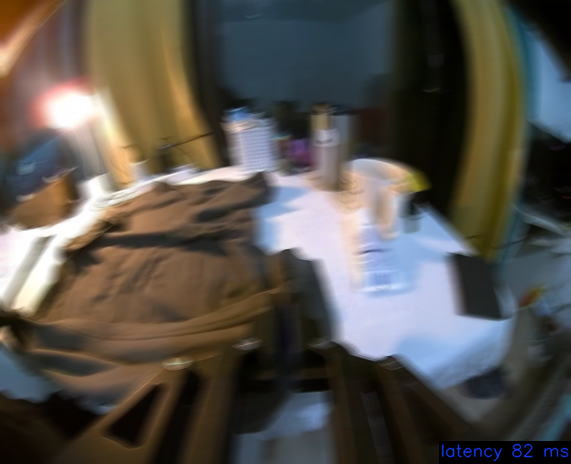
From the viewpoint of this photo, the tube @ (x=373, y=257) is 22.6 centimetres away.
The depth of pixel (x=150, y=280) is 23.8 centimetres.
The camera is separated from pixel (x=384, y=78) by 57.1 centimetres.
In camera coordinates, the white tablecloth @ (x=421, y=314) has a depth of 17.9 centimetres.
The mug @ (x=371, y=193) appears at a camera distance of 26.7 centimetres.
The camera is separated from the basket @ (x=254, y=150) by 47.9 centimetres.
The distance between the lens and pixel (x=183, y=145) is 52.6 centimetres.
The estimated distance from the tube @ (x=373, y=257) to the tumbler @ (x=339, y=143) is 21.6 centimetres.
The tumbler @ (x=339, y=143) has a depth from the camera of 33.8 centimetres.
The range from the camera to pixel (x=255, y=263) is 23.0 centimetres.
